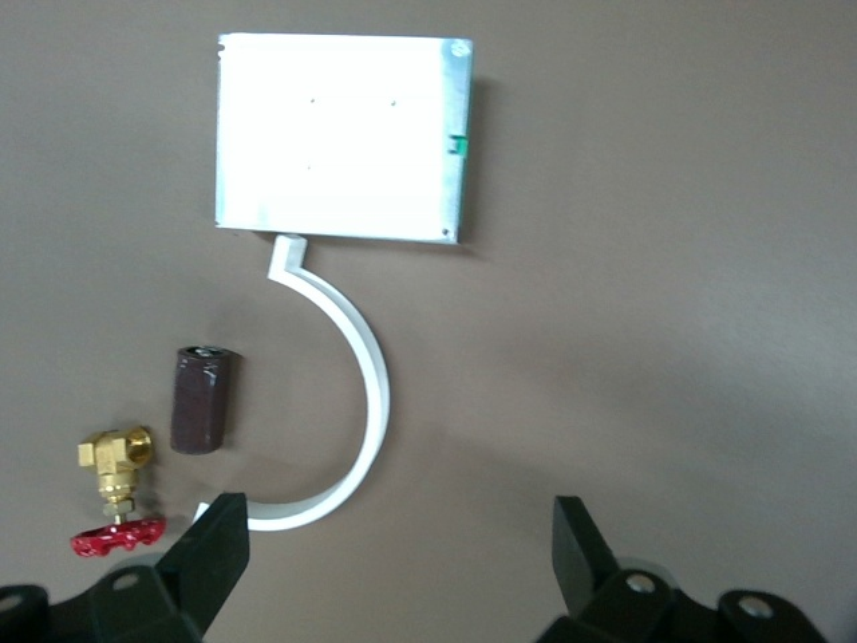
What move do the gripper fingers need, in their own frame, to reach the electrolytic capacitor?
left by 12.6 cm, up by 0.6 cm, forward by 14.5 cm
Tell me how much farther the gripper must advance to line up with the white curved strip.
13.1 cm
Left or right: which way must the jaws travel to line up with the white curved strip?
left
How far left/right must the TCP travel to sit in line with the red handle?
left by 17.9 cm
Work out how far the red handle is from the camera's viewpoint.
30.9 cm
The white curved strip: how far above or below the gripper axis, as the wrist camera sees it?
up by 1.5 cm
